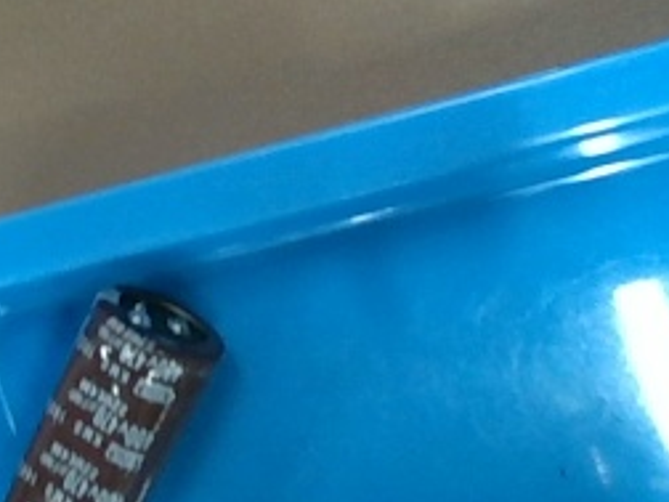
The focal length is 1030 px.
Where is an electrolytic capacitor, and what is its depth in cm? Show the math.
Pixel: (110, 431)
Edges: (50, 410), (161, 466)
Apparent size = sqrt((161 - 50)**2 + (466 - 410)**2) = 124 px
Physical size ~ 2.6 cm
Depth = focal length * physical size / apparent size = 1030 * 2.6 / 124 = 21.6 cm
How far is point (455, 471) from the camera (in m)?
0.233
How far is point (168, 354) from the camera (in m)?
0.210
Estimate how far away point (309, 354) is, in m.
0.233
